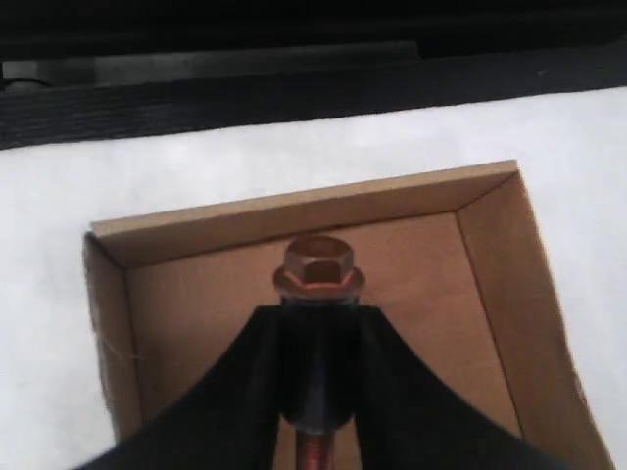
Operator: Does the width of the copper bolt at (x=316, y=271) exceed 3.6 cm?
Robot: No
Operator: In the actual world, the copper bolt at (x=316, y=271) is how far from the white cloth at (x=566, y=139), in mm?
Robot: 211 mm
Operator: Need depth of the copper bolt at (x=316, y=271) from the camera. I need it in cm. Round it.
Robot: 10 cm
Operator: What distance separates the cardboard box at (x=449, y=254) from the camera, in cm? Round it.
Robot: 21 cm
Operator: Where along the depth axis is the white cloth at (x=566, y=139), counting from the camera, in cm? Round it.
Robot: 26 cm
